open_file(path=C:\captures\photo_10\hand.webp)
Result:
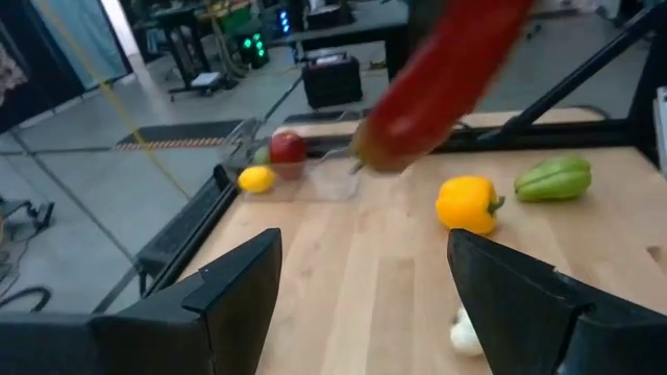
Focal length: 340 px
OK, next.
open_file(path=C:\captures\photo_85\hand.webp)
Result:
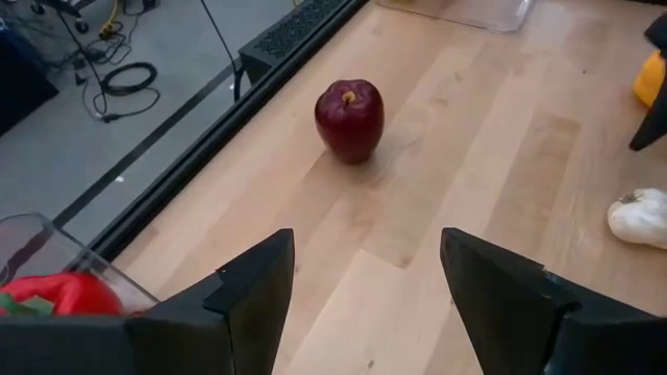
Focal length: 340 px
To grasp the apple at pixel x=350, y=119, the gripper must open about 7cm.
